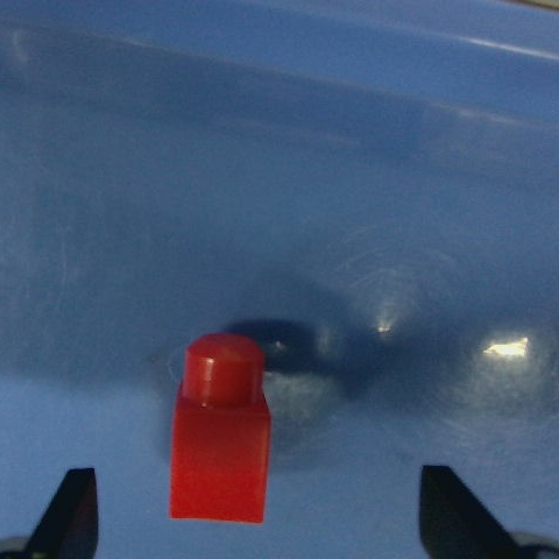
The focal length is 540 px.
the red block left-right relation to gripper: left
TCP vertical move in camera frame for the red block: up
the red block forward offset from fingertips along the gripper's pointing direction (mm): 8
